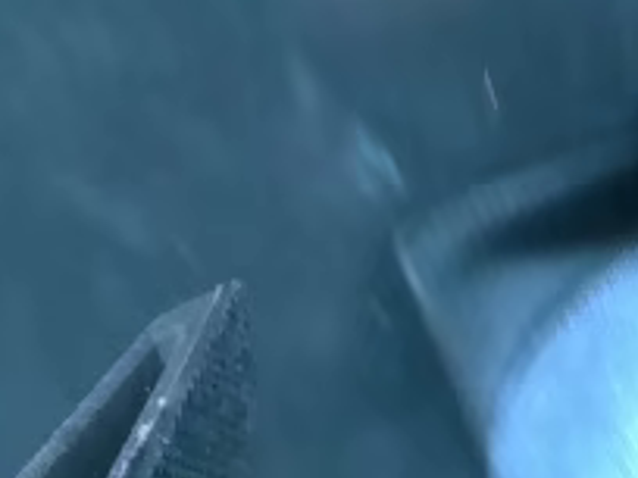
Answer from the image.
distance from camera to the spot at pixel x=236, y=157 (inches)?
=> 8.6 in
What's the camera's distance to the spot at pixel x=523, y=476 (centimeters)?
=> 21.3 cm
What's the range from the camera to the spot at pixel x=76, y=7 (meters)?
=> 0.207 m
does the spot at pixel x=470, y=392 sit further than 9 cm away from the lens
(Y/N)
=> Y
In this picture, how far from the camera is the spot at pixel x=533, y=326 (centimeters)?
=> 20.3 cm
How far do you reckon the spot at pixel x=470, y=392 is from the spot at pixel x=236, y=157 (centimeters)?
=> 7.0 cm
